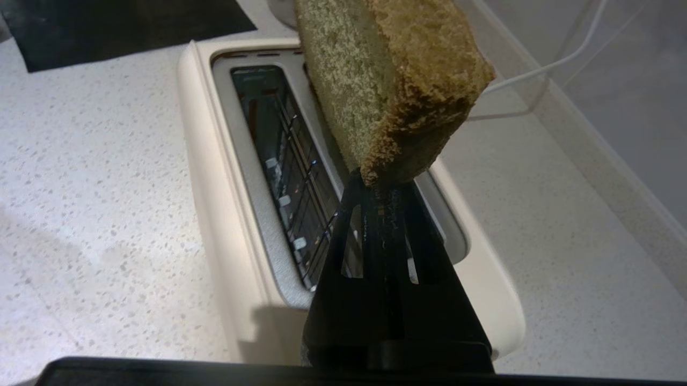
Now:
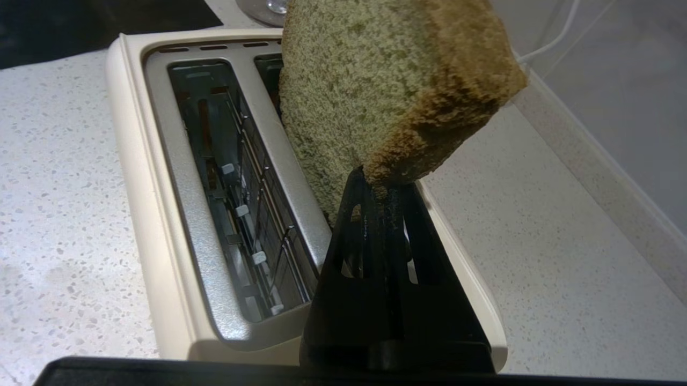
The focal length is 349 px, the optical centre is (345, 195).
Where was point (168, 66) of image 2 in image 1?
[231, 70]
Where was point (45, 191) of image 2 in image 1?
[101, 179]
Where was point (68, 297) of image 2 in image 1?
[121, 275]
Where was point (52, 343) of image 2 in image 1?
[107, 314]
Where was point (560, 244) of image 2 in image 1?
[573, 249]
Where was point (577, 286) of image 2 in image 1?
[590, 289]
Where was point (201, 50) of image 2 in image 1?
[257, 56]
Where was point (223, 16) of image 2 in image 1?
[256, 21]
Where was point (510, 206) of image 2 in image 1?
[526, 210]
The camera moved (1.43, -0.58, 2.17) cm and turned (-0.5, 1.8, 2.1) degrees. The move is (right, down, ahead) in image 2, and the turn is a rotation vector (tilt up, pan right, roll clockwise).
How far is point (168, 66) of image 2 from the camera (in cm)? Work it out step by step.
Same point in image 1: (231, 70)
Lens distortion: small
With the camera's turn undone = (231, 70) rotated by (0.5, -1.8, -2.1) degrees = (214, 70)
Shift in x = 214 - 168 = 46 px
Pixels from centre = 214 - 345 = -131 px
Depth = (focal length · move right - pixels from centre · move ahead) / shift = (349 · 1.43 - (-131) · 2.17) / 46 = (499.07 - (-284.27)) / 46 = 783.34 / 46 = 17.0 cm
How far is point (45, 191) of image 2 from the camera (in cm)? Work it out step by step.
Same point in image 1: (101, 179)
Lens distortion: small
With the camera's turn undone = (101, 179) rotated by (0.5, -1.8, -2.1) degrees = (84, 185)
Shift in x = 84 - 45 = 39 px
Pixels from centre = 84 - 345 = -261 px
Depth = (focal length · move right - pixels from centre · move ahead) / shift = (349 · 1.43 - (-261) · 2.17) / 39 = (499.07 - (-566.37)) / 39 = 1065.44 / 39 = 27.3 cm
